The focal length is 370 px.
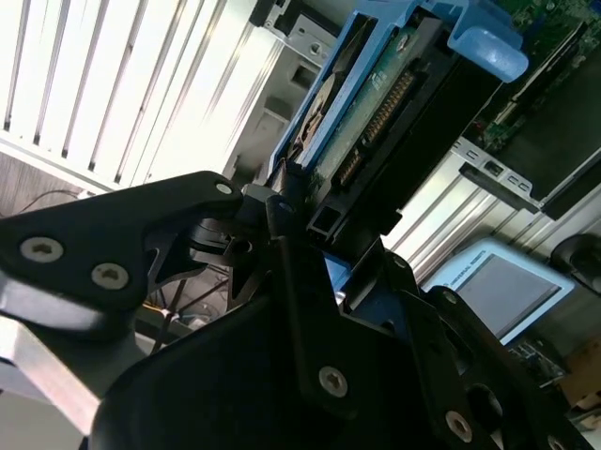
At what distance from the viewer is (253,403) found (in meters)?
0.062

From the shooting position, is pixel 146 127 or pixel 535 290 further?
pixel 535 290

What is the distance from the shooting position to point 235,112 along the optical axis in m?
0.508

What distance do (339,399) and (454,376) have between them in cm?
3.2

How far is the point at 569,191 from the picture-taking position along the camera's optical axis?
14.48 inches

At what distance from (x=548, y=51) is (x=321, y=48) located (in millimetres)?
255

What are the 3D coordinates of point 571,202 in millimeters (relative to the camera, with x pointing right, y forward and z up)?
(276, 372, 22)

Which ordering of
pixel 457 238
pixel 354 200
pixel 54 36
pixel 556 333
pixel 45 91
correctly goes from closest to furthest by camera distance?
pixel 354 200 → pixel 54 36 → pixel 45 91 → pixel 457 238 → pixel 556 333

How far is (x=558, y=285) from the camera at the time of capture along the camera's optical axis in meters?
0.621

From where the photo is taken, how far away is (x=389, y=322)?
0.324 ft

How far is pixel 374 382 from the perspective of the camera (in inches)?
2.97

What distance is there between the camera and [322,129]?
151mm

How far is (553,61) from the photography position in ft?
1.245

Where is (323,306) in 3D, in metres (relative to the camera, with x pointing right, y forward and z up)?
(0.005, 0.082, -0.018)

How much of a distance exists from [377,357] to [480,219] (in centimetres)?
58.1

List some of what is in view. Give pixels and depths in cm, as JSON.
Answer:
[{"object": "disk", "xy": [376, 104], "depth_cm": 11.0}]

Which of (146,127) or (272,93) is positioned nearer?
(272,93)

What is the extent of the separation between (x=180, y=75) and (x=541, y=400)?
19.90 inches
